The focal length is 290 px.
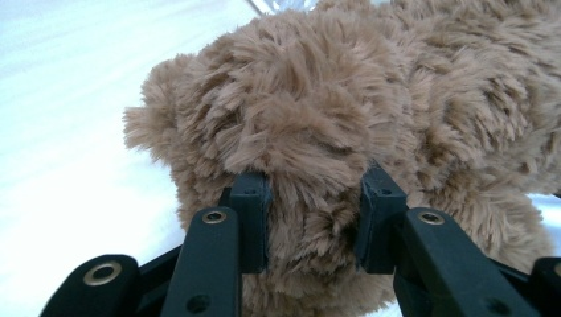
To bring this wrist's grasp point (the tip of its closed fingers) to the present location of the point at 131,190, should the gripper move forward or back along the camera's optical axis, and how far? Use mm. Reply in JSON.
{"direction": "forward", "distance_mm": 89}

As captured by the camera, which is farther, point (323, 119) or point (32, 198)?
point (32, 198)

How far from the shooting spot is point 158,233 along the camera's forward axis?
188 millimetres

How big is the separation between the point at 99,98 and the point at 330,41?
0.23m

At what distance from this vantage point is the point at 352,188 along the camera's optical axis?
87 millimetres

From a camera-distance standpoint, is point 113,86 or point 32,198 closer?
point 32,198

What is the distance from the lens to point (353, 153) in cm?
8.9

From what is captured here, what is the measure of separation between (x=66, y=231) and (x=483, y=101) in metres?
0.24

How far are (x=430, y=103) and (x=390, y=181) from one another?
0.04 m

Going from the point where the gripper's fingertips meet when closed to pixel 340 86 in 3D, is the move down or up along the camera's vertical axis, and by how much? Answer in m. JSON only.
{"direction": "up", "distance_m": 0.030}

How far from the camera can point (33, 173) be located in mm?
205

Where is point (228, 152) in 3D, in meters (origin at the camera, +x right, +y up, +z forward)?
(-0.017, 0.002, 0.095)

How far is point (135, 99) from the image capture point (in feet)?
0.81

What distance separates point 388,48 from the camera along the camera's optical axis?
0.10 meters

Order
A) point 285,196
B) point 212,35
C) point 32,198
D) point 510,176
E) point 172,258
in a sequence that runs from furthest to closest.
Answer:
point 212,35
point 32,198
point 510,176
point 285,196
point 172,258

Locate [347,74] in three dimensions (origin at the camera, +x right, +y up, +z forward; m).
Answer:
(0.022, 0.027, 0.093)

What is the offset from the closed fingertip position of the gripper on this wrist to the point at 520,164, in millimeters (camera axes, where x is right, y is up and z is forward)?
(89, 5, 4)

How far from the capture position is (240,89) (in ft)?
0.30

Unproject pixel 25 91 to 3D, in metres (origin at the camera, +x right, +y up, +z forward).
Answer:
(-0.218, 0.057, 0.244)

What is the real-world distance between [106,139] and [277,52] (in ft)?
0.62

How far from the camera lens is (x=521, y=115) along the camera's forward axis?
0.11 m

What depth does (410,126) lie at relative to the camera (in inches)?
3.89

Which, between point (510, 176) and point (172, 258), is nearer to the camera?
point (172, 258)

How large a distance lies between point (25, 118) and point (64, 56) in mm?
76

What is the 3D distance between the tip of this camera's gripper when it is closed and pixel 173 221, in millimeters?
119

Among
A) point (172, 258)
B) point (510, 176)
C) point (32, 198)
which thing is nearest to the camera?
point (172, 258)

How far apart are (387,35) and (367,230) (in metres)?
0.08
